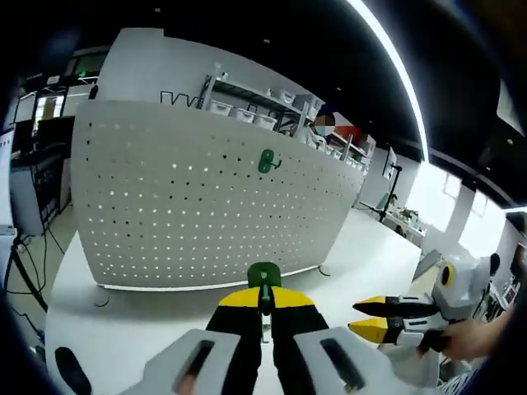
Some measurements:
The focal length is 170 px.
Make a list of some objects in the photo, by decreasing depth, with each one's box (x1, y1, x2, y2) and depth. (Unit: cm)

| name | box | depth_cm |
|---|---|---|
| white storage bin | [307, 107, 319, 120] | 254.8 |
| white storage bin | [278, 89, 296, 105] | 236.0 |
| white storage bin | [254, 114, 277, 130] | 235.8 |
| white storage bin | [231, 108, 255, 123] | 210.8 |
| white storage bin | [209, 100, 233, 116] | 183.7 |
| metal shelving unit | [198, 75, 314, 131] | 164.7 |
| white pegboard | [72, 100, 363, 288] | 24.5 |

